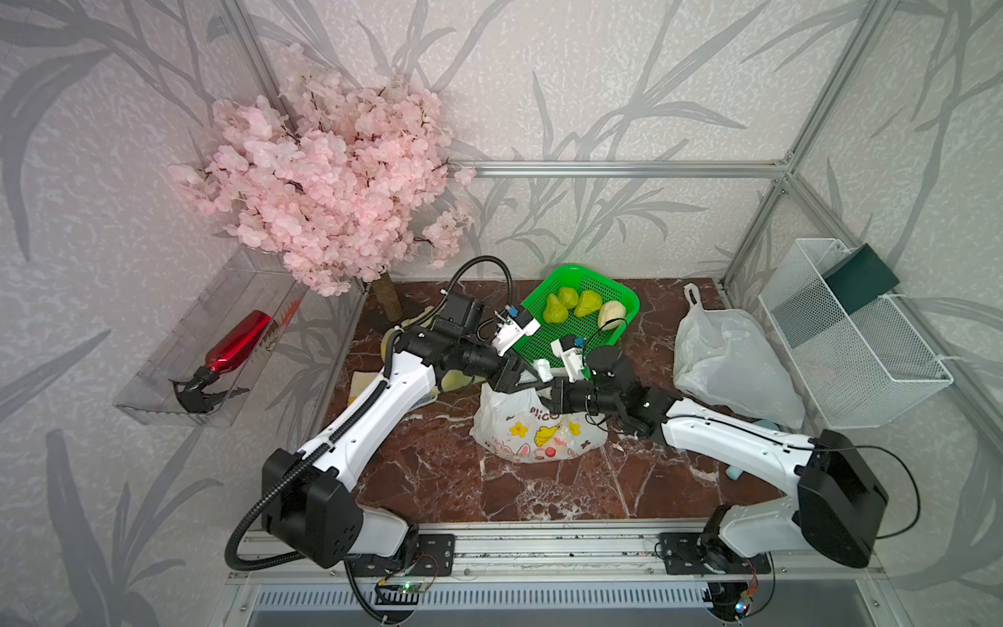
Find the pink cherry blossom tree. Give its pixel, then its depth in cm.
(342, 183), 73.2 cm
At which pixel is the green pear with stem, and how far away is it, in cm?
(554, 313), 107.1 cm
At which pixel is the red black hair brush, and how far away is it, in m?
(193, 393), 0.596 m
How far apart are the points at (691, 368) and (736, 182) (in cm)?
51.1
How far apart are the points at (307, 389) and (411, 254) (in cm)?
44.5
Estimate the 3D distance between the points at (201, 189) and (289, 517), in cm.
56.4
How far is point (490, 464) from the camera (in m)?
0.869
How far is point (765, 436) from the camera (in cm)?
48.7
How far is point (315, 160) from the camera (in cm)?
60.2
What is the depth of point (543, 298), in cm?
110.0
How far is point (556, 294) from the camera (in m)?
1.126
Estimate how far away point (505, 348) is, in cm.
66.3
